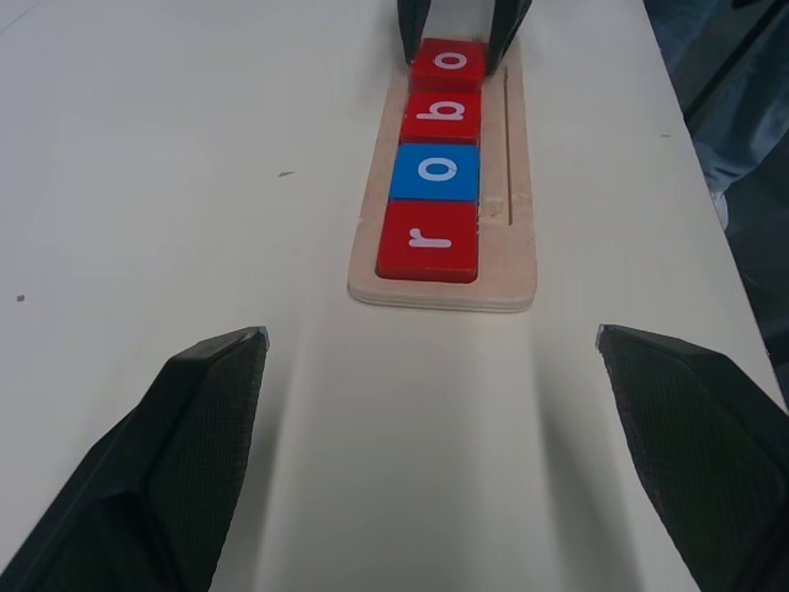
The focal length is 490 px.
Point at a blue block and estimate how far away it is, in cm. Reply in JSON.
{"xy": [432, 172], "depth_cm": 18.2}
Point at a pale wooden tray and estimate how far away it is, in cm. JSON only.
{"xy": [506, 286], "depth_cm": 16.0}
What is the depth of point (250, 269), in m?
0.178
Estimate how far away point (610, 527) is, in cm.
12.1
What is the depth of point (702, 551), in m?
0.069
